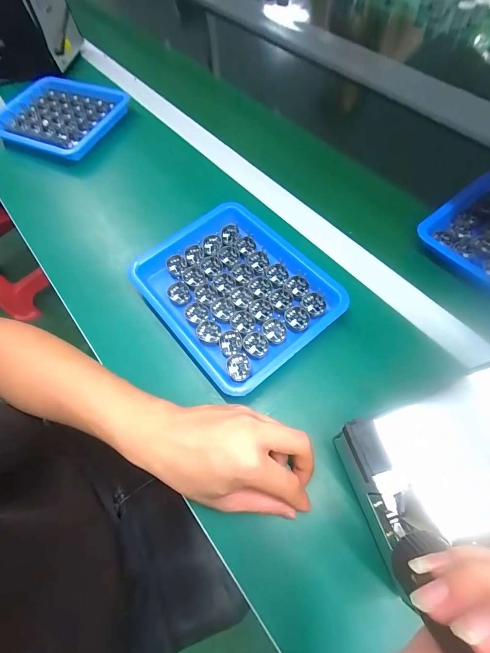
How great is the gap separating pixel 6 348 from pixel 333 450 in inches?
12.89

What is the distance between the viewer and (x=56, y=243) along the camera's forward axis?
733 mm

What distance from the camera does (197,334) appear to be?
0.354 m

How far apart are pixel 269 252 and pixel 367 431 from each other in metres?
0.244

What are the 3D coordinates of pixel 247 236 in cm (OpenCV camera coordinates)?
(0.3, -11.5, 40.7)

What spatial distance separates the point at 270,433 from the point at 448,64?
38.93 inches

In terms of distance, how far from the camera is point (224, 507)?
10.12 inches

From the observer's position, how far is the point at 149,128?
566 mm

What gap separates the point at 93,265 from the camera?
0.782m

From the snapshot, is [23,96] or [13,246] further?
[13,246]

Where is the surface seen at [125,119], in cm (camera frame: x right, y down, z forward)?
(-21.5, -37.3, 57.3)

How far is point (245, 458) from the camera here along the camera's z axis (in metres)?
0.230

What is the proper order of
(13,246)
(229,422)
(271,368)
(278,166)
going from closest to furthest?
(229,422) < (271,368) < (278,166) < (13,246)

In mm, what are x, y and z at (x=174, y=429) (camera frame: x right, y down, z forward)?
(-56, 83, 256)

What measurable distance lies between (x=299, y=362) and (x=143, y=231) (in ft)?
1.672

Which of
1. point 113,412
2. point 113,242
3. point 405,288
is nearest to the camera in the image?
point 113,412

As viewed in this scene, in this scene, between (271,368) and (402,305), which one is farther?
(402,305)

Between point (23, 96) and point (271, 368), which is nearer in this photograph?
point (271, 368)

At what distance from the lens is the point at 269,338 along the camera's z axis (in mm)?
347

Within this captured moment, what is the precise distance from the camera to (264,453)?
24.2cm

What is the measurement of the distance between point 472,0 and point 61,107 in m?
0.890

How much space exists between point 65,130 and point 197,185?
0.236 metres

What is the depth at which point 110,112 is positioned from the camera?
55.6 cm
